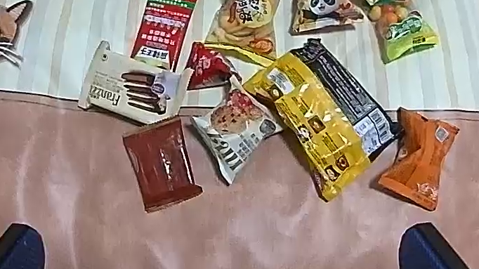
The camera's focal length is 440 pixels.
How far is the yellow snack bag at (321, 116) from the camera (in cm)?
41.5
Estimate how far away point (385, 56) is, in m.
0.415
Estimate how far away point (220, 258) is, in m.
0.355
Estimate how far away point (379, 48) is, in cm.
41.8
